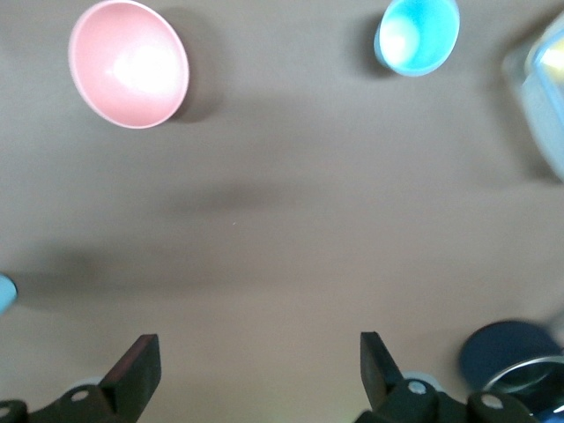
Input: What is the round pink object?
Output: It is a bowl.
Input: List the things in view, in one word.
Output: Tableware
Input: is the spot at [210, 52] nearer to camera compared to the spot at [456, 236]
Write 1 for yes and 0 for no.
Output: 1
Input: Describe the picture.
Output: A robot's dark gripper jaws reach over a plain grey-beige surface with a pink bowl, a turquoise cup, a dark blue cylindrical object and a clear container with a blue rim near the edges.
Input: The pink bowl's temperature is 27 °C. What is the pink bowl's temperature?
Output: The pink bowl's temperature is 27 °C.
